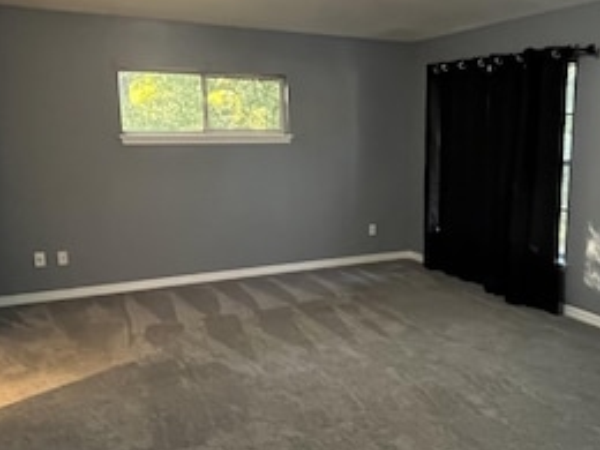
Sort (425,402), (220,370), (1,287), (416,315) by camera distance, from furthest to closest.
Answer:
(1,287)
(416,315)
(220,370)
(425,402)

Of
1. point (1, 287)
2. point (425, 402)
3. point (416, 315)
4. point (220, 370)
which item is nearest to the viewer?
point (425, 402)

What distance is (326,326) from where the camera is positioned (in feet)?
14.5

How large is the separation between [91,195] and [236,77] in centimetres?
169

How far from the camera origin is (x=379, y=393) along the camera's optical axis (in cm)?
324

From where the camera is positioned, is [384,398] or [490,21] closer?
[384,398]

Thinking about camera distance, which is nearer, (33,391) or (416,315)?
(33,391)

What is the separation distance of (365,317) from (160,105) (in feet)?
8.95

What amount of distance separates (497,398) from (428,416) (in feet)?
1.49

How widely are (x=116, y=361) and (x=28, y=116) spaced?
2.40 metres

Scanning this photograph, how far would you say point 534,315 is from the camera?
14.5 feet

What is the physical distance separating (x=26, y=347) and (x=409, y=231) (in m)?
3.88

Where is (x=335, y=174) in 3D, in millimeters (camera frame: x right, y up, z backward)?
(454, 538, -6223)

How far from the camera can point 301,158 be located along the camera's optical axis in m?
6.08

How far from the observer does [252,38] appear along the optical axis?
576 centimetres

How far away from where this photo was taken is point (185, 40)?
5.56 metres

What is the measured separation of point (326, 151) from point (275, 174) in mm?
594

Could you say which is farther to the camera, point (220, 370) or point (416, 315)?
point (416, 315)

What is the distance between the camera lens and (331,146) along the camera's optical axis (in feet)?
20.2

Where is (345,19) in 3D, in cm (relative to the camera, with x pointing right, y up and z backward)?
(48, 188, -538)

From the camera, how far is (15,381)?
376 cm

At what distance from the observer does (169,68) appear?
5.56m

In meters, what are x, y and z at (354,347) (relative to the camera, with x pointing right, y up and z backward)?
(0.41, -0.84, -3.97)
